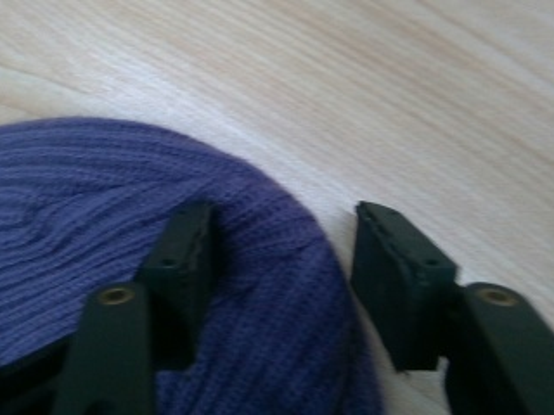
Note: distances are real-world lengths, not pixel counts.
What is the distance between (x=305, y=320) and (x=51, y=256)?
0.226 ft

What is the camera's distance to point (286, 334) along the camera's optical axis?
9.2 centimetres

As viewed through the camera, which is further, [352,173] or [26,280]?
[352,173]

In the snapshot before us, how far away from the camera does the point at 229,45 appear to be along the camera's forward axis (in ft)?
0.42

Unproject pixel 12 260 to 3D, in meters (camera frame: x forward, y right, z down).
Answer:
(0.096, -0.071, 0.014)

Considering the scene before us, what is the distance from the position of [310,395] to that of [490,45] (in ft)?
0.39

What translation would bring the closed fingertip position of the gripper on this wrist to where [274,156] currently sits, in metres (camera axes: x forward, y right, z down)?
(0.009, -0.002, -0.023)

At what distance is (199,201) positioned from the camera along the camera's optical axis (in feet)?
0.32

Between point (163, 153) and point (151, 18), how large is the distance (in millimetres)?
62

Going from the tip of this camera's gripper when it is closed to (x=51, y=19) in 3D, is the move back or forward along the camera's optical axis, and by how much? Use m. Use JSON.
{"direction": "forward", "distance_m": 0.019}

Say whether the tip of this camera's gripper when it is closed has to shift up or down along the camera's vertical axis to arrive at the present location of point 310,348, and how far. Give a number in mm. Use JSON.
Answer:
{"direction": "down", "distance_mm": 28}

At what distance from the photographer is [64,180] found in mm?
100

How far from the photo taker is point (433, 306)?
6.9cm

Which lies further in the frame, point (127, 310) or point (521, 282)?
point (521, 282)

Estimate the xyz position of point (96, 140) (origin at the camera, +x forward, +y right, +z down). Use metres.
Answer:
(0.102, -0.051, -0.019)

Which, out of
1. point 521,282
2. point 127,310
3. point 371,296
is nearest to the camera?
point 127,310

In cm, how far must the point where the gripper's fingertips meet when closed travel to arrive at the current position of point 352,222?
2.2

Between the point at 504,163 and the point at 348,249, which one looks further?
the point at 504,163

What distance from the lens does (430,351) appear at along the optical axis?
2.81 inches

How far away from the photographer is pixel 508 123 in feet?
0.40

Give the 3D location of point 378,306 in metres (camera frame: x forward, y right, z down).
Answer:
(0.082, 0.022, 0.021)

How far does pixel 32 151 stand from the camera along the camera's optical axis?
0.10 meters

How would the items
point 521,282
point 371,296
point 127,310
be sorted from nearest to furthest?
point 127,310 < point 371,296 < point 521,282

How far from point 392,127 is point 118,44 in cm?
9.8

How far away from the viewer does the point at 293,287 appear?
0.09 m

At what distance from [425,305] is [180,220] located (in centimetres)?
5.4

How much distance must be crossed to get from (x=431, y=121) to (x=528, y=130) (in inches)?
1.14
